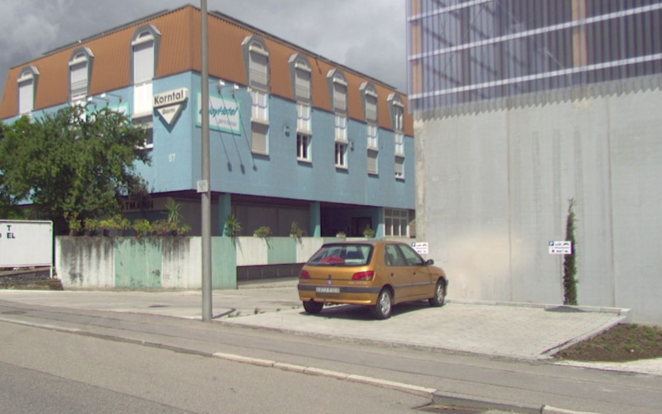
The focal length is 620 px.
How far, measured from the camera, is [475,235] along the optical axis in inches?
737

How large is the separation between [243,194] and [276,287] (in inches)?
204

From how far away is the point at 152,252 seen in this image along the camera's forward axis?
22932 millimetres

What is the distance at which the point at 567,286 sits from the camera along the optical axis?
1750cm

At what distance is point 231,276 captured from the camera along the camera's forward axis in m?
26.9

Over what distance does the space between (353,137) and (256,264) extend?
1156 centimetres

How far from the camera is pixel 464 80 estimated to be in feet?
76.9

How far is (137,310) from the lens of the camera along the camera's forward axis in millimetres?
13269

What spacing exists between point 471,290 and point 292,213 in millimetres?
18889

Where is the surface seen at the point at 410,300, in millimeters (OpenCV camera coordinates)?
(1511, 1772, 12511)

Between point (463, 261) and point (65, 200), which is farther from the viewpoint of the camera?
point (65, 200)

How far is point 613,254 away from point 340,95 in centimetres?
2125

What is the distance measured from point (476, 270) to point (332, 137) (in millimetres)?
17284

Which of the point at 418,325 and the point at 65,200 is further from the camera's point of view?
the point at 65,200

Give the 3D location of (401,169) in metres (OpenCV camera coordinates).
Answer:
(4.54, -2.38, 42.30)

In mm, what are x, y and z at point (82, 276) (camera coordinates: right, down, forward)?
(-8424, 2303, 20097)

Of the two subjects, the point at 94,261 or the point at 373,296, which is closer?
the point at 373,296

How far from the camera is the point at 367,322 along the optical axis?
1112 cm

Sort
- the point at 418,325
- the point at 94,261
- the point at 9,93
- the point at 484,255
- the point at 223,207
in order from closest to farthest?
the point at 418,325 → the point at 484,255 → the point at 94,261 → the point at 223,207 → the point at 9,93

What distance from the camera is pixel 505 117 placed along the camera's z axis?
18.5 metres

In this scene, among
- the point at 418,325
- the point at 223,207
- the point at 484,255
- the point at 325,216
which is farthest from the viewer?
the point at 325,216

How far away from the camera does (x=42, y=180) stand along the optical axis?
21471 millimetres

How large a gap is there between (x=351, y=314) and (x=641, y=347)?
459 cm
